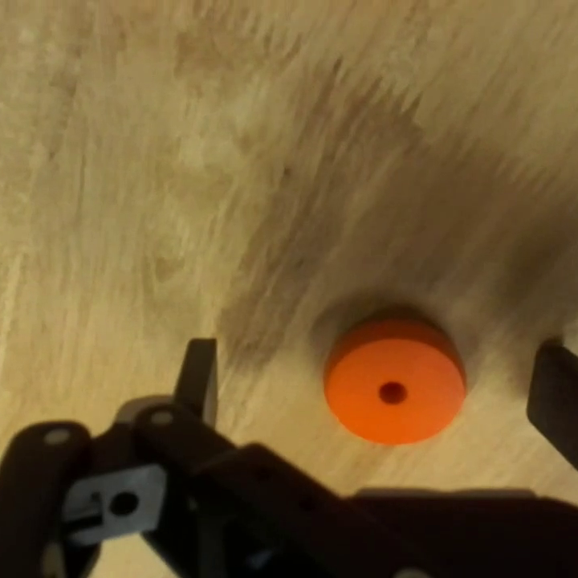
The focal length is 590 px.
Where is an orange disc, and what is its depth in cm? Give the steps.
Position in the image: (372, 398)
Edges: (328, 406), (457, 356)
Apparent size = sqrt((457 - 328)^2 + (406 - 356)^2) = 138 px
True size ≈ 3.6 cm
Depth = focal length * true size / apparent size = 590 * 3.6 / 138 = 15.4 cm
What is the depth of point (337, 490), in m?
0.189
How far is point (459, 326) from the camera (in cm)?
15.5
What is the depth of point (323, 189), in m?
0.141
